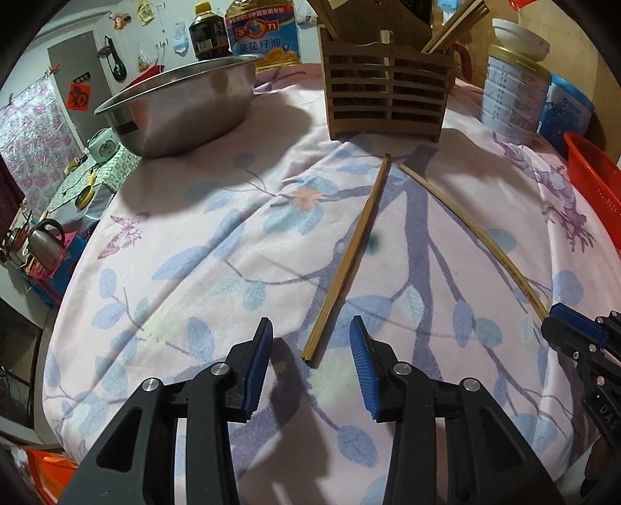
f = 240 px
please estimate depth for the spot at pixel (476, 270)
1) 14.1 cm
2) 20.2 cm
1

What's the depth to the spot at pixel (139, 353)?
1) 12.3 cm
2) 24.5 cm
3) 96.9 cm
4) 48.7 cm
1

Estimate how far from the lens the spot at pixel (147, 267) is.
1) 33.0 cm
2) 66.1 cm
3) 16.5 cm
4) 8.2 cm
3

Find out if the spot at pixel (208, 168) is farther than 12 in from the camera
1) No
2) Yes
1

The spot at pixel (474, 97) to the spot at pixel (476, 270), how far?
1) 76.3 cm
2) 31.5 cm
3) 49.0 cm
3

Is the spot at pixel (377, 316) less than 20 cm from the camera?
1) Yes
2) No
1

